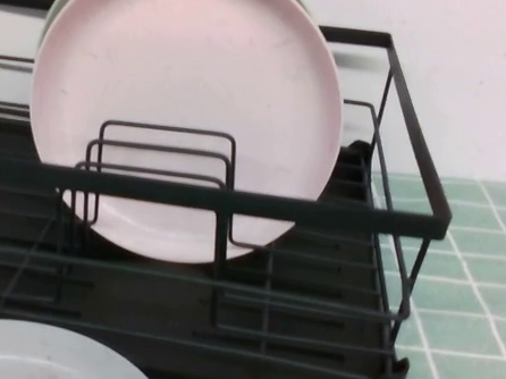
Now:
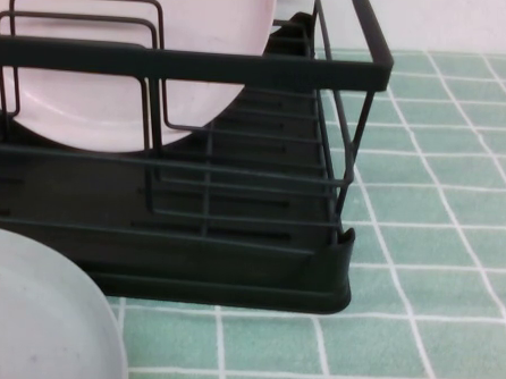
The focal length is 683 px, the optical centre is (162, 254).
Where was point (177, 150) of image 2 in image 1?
[240, 266]
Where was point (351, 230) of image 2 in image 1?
[405, 360]
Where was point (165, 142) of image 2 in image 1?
[229, 257]
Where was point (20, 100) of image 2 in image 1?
[98, 211]
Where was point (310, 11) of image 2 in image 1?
[368, 141]
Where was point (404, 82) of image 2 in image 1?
[457, 210]
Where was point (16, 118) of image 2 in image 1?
[93, 226]
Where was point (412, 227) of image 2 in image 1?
[463, 357]
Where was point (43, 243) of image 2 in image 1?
[111, 347]
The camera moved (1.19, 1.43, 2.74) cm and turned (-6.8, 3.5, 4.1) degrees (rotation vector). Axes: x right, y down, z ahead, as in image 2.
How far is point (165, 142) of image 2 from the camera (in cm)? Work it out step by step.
Same point in image 1: (229, 257)
Lens distortion: small
Without the rotation = (229, 257) rotated by (6.8, -3.5, -4.1) degrees = (185, 172)
Shift in y = 172 − 142 = 30 px
Pixels from centre = 172 − 254 = -82 px
Depth = (focal length × move down − pixels from centre × move ahead) ÷ shift = (683 × 1.43 − (-82) × 2.74) ÷ 30 = (976.69 − (-224.68)) ÷ 30 = 1201.37 ÷ 30 = 40.0 cm
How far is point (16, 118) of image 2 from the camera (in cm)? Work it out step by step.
Same point in image 1: (93, 226)
Lens distortion: small
Without the rotation = (93, 226) rotated by (6.8, -3.5, -4.1) degrees = (45, 150)
Shift in y = 150 − 118 = 32 px
Pixels from centre = 150 − 254 = -104 px
Depth = (focal length × move down − pixels from centre × move ahead) ÷ shift = (683 × 1.43 − (-104) × 2.74) ÷ 32 = (976.69 − (-284.96)) ÷ 32 = 1261.65 ÷ 32 = 39.4 cm
